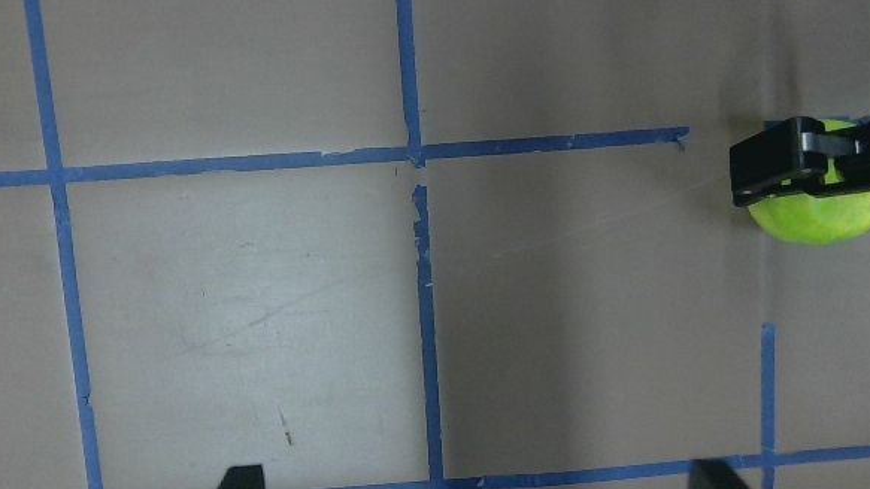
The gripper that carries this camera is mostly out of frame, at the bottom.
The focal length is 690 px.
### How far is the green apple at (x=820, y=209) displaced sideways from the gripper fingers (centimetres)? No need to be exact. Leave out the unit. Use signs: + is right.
22

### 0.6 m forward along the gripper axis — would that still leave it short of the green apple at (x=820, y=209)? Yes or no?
No.

